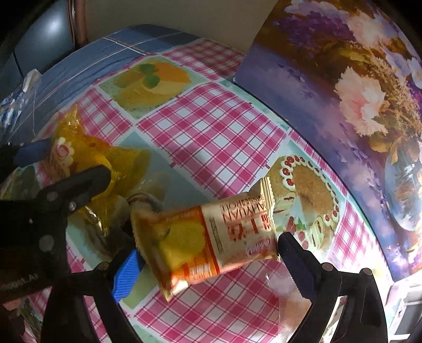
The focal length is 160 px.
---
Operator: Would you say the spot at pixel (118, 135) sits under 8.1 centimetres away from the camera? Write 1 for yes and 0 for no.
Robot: 0
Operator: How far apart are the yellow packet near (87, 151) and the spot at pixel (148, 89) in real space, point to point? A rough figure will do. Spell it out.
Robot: Twelve centimetres.
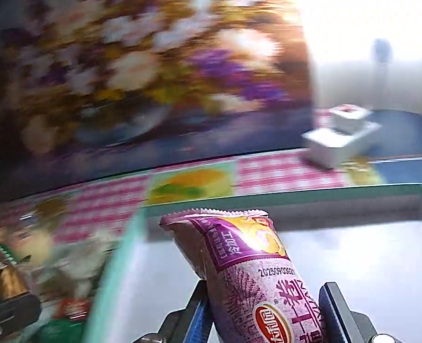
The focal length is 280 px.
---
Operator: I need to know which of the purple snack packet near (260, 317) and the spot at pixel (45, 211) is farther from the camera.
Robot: The spot at pixel (45, 211).
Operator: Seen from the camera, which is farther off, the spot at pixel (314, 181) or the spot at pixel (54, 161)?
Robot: The spot at pixel (54, 161).
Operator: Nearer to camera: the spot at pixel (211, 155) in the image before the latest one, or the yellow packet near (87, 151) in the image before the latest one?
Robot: The yellow packet near (87, 151) in the image before the latest one.
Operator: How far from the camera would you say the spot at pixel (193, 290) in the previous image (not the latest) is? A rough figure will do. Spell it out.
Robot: Eleven centimetres.
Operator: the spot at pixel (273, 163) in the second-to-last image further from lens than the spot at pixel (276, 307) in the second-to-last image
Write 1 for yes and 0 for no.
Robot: 1
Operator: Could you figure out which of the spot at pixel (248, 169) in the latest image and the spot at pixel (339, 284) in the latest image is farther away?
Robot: The spot at pixel (248, 169) in the latest image.
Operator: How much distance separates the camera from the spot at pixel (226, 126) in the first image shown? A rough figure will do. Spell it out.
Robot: Sixteen centimetres.
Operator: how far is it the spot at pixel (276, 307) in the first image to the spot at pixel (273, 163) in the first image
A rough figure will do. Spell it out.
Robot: Fourteen centimetres.
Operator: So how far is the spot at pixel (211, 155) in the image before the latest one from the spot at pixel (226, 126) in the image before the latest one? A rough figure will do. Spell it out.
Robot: Four centimetres.
